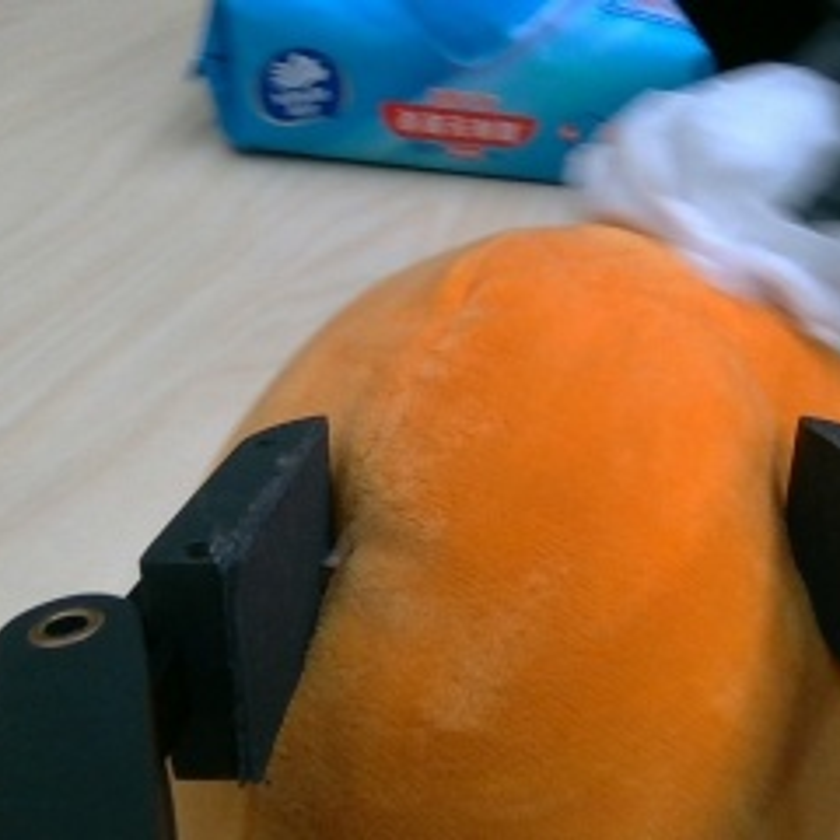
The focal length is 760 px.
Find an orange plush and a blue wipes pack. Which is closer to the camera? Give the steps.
Orange plush: at (572, 677), depth ≈ 8.0 cm
Blue wipes pack: at (460, 85), depth ≈ 29.1 cm
Compare the depths: 8.0 < 29.1
Answer: orange plush
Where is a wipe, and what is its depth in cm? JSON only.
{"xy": [708, 162], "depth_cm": 12.7}
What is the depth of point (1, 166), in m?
0.29
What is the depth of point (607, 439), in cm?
8.8
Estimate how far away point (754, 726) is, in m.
0.08
